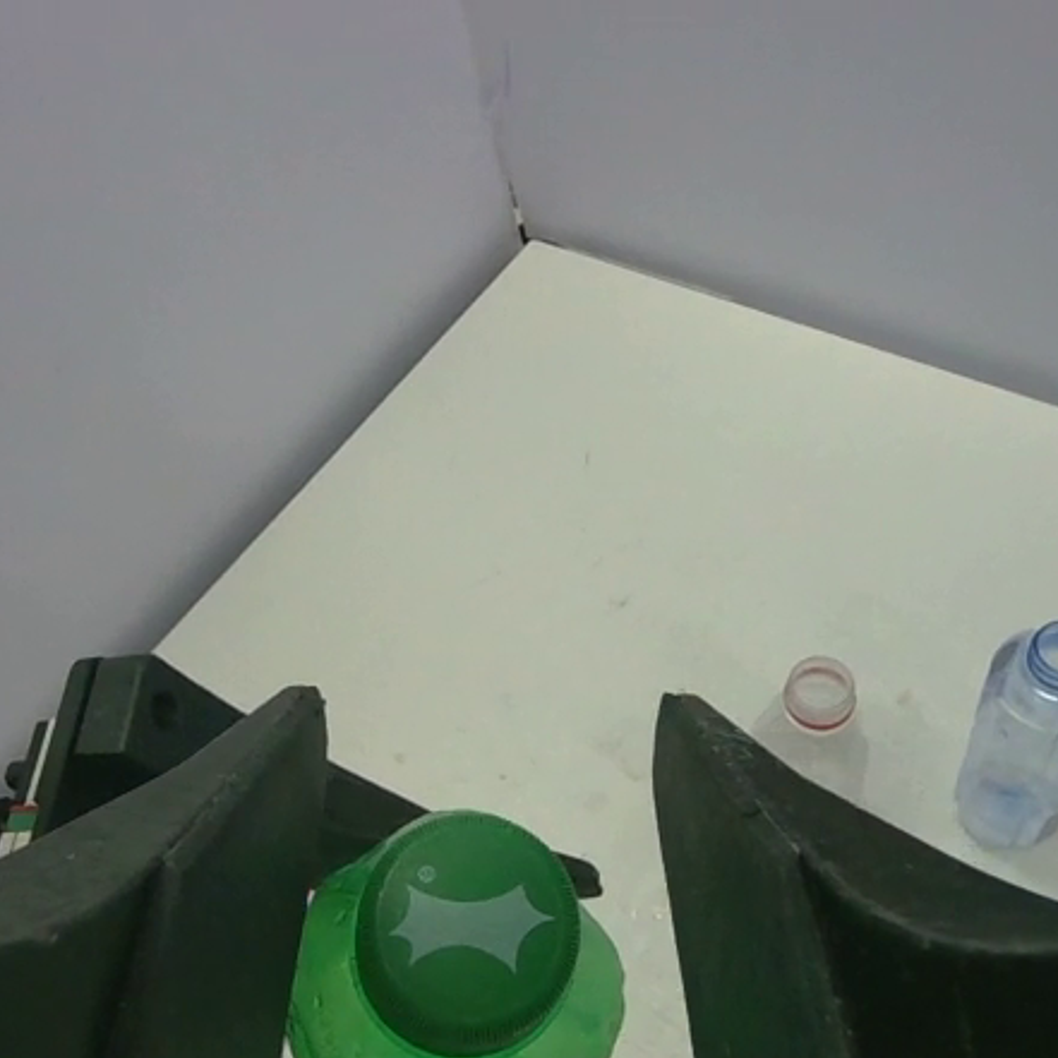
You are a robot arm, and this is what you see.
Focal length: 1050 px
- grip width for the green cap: 2.9 cm
